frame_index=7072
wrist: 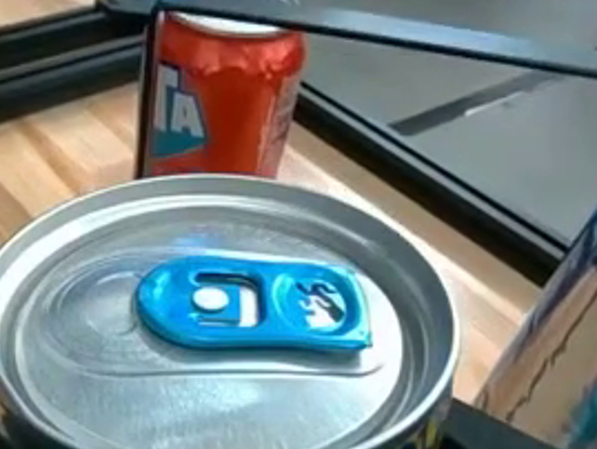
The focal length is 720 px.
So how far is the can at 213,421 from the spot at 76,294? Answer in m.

0.024 meters.

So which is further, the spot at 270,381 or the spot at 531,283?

The spot at 531,283.

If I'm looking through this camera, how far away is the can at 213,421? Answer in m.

0.070 meters.

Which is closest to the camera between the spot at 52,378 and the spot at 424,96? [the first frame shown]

The spot at 52,378.

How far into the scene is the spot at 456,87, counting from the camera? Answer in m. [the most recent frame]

2.385 meters.

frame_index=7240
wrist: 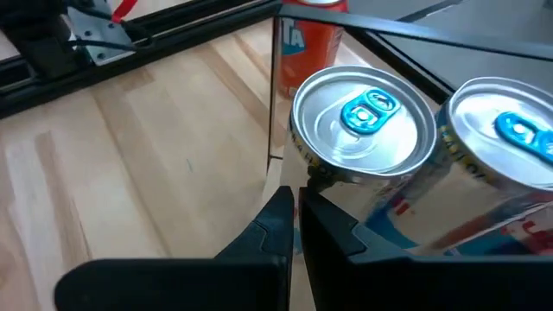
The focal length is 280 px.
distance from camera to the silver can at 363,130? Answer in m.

0.101 meters.

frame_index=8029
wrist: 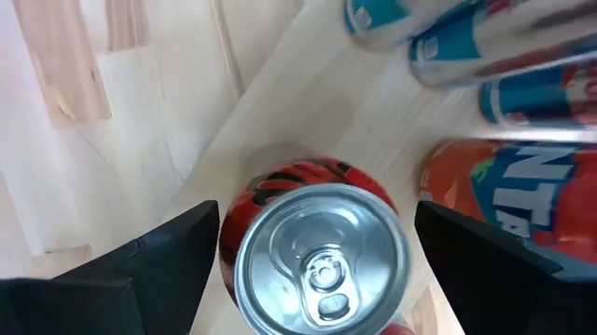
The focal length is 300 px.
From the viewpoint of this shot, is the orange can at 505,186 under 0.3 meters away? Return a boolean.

True

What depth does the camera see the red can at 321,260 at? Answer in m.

0.088 meters.

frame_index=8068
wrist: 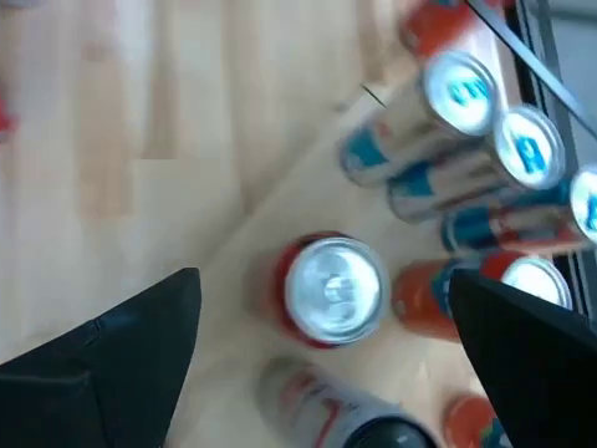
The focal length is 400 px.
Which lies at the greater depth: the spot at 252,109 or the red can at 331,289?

The spot at 252,109.

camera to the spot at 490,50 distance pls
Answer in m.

0.487 meters.

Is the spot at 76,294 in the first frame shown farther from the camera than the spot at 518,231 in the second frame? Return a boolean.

False

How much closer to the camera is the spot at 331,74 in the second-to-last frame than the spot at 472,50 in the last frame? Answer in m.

0.273 meters.

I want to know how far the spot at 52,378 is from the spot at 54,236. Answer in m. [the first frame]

0.022 meters.

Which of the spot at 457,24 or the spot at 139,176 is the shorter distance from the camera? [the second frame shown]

The spot at 139,176.

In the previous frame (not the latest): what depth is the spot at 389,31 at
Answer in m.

0.173 meters.

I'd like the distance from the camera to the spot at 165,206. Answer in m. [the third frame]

0.244 meters.

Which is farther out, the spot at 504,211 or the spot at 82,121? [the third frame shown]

The spot at 82,121.

